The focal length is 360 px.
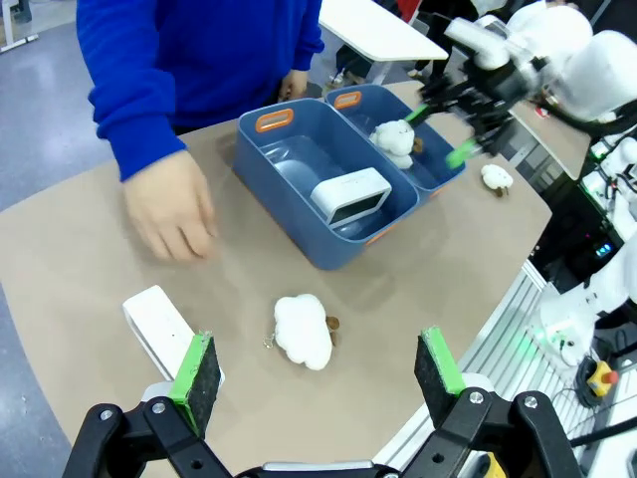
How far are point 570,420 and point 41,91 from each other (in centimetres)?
294.3

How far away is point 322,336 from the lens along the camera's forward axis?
0.45 meters

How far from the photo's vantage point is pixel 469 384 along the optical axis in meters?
0.10

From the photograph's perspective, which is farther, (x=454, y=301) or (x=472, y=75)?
(x=454, y=301)

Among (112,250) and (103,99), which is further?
(112,250)

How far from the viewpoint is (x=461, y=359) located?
718 mm

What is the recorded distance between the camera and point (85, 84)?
177.0cm

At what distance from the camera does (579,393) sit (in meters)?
0.76

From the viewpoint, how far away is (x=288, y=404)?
1.379 ft

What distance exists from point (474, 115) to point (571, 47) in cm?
19.0

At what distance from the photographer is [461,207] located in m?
0.76

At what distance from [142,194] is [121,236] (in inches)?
4.87

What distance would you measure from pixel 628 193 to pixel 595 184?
0.60 m

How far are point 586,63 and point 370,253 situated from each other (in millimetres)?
447

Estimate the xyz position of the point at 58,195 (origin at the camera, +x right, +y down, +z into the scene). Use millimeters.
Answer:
(-404, -76, 455)

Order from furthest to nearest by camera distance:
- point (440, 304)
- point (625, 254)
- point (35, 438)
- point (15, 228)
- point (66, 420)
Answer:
point (35, 438) > point (625, 254) > point (440, 304) > point (15, 228) > point (66, 420)

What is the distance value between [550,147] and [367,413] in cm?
175.7

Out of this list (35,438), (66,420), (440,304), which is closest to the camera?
(66,420)

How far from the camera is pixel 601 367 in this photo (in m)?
0.77

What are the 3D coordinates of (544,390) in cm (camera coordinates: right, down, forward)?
(57.8, 37.3, 73.9)

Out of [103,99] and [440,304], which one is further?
[440,304]

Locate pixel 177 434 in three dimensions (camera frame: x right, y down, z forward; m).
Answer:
(-0.037, 0.050, 0.081)

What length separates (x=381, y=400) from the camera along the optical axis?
46.1 cm
